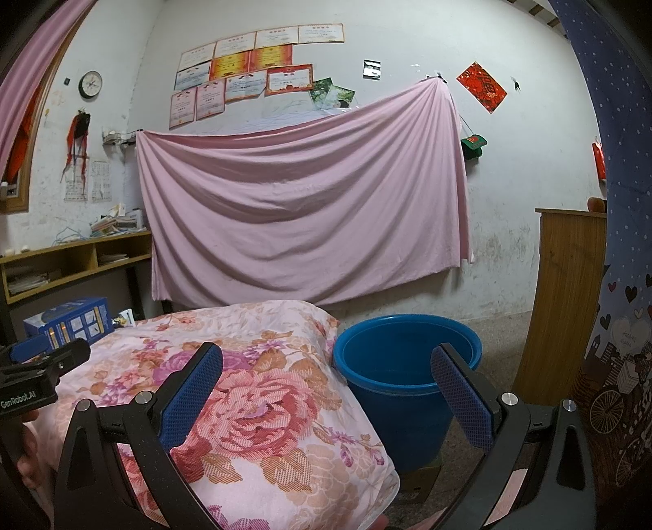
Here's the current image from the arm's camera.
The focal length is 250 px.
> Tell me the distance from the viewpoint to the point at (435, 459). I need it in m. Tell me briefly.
The point at (435, 459) is at a depth of 0.385 m.
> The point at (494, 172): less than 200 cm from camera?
Yes
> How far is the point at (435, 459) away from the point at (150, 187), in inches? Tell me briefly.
Measured point to point, the point at (435, 459) and the point at (150, 187) are 65.9 in apart.
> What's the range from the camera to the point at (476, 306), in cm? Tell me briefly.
The point at (476, 306) sits 134.1 cm from the camera.
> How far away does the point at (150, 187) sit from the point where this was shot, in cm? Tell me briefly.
In this image, the depth of the point at (150, 187) is roughly 111.5 cm.
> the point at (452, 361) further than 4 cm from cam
Yes
